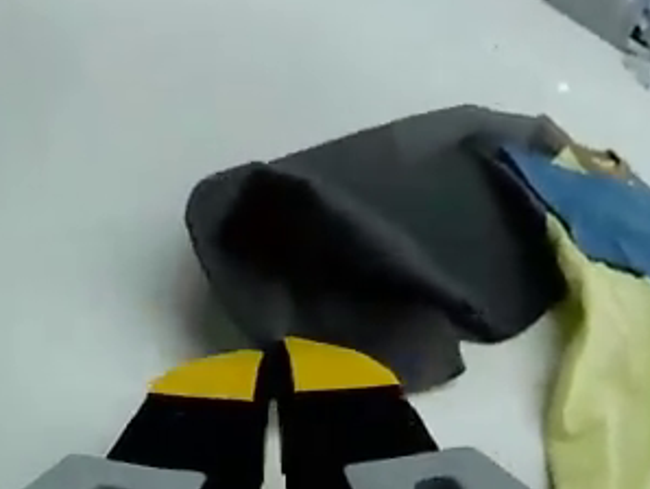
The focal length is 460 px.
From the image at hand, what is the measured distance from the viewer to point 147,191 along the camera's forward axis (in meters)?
0.180

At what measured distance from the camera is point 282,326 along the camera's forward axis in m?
0.140

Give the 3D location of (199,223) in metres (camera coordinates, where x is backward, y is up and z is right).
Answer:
(-0.146, 0.006, -0.040)

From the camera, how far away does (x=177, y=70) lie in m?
0.235

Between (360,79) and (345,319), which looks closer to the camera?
(345,319)

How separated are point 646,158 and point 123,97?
24.21 inches

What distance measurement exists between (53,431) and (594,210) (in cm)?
35.3

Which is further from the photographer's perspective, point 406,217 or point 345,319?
point 406,217

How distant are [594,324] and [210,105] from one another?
0.782ft

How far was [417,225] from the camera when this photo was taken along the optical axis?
220 mm

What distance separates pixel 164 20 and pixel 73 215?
17.1 centimetres

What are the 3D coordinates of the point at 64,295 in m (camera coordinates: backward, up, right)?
(-0.140, -0.021, -0.087)

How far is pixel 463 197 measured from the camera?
0.818 ft

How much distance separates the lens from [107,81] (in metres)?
0.208

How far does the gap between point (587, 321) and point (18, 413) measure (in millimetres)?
250

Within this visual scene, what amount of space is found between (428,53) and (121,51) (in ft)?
0.909

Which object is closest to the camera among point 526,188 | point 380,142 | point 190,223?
point 190,223

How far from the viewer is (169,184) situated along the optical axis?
0.614ft

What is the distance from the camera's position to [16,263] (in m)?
0.137

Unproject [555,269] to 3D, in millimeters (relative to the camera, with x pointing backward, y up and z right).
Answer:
(-249, -21, 135)

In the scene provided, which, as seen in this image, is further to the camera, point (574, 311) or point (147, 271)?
point (574, 311)

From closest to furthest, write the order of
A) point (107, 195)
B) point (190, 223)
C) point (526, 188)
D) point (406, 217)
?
point (190, 223)
point (107, 195)
point (406, 217)
point (526, 188)

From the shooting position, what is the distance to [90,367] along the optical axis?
131 millimetres
